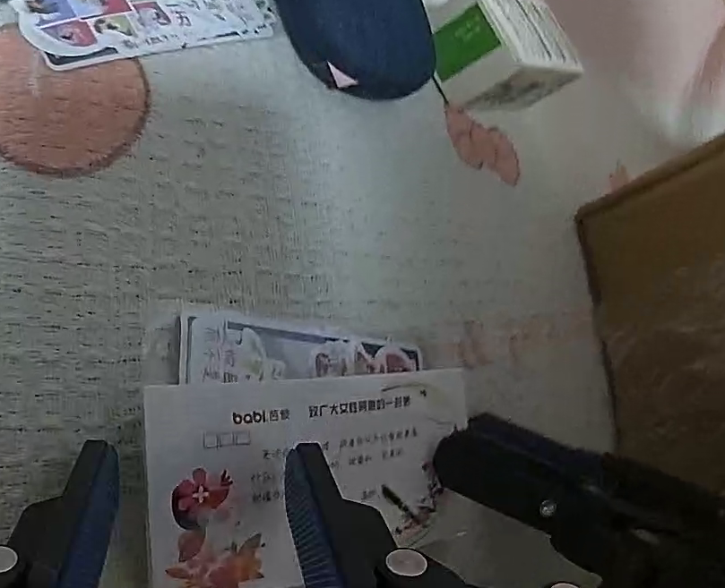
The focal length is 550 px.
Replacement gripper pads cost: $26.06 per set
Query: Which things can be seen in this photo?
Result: There are printed cards, a dark blue rounded object, a white and green box, a brown object, a patterned cloth and black gripper parts.
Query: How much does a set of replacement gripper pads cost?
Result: A set costs $26.06.
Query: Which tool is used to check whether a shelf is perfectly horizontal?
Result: A spirit level is used to check that.
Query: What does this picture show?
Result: Black gripper jaws reach over a white printed card with flowers on it, lying on a pale patterned cloth with other cards, a dark blue rounded object and a box nearby.
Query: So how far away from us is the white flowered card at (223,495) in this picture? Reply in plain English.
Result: Estimated at 131 mm.
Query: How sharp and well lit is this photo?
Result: It is rather dim and soft, with much of the small print blurred.
